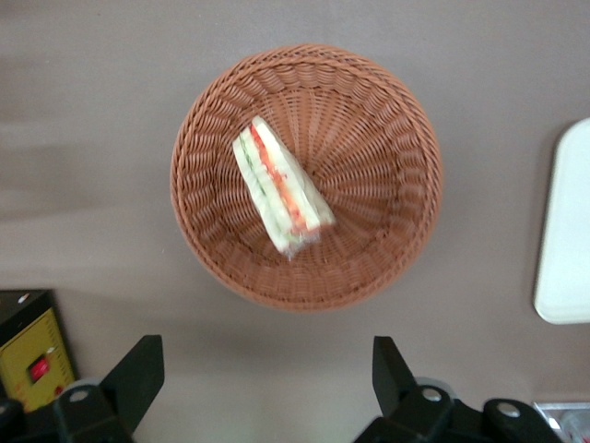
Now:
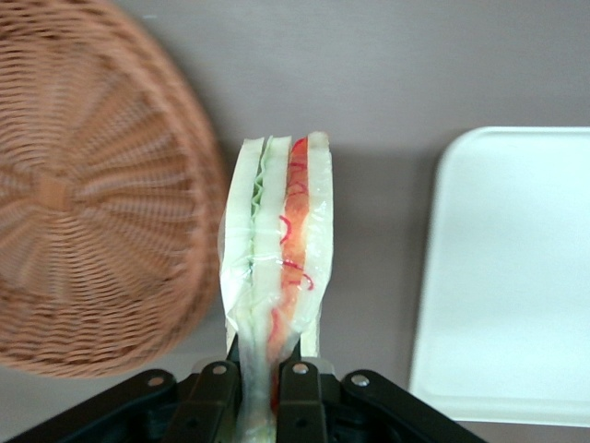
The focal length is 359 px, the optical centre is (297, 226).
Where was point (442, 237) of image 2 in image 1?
[559, 193]
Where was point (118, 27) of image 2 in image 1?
[390, 81]
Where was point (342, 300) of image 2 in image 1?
[488, 243]
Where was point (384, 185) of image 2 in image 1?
[520, 162]
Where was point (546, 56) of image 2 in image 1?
out of view
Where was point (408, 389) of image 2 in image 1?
[533, 304]
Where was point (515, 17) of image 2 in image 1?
out of view
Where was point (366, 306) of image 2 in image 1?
[505, 246]
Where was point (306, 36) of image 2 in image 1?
[473, 72]
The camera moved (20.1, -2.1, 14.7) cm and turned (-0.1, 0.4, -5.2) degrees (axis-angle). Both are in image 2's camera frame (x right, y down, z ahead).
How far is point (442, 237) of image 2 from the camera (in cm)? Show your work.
Match in image 1: (559, 193)
Lens distortion: small
With the camera's turn undone = (559, 193) rotated by (0.1, -0.4, 5.2) degrees = (557, 216)
Shift in x = 557 - 442 = 115 px
Pixels from centre = 557 - 297 = 260 px
Depth = (focal length * move right - pixels from centre * move ahead) / shift = (359 * 20.1 - 260 * 14.7) / 115 = (7215.9 - 3822) / 115 = 3393.9 / 115 = 29.5 cm
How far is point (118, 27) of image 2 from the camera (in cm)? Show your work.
Match in image 1: (390, 81)
Lens distortion: small
With the camera's turn undone = (390, 81) rotated by (0.1, -0.4, 5.2) degrees = (400, 89)
Shift in x = 400 - 118 = 282 px
Pixels from centre = 400 - 297 = 103 px
Depth = (focal length * move right - pixels from centre * move ahead) / shift = (359 * 20.1 - 103 * 14.7) / 282 = (7215.9 - 1514.1) / 282 = 5701.8 / 282 = 20.2 cm
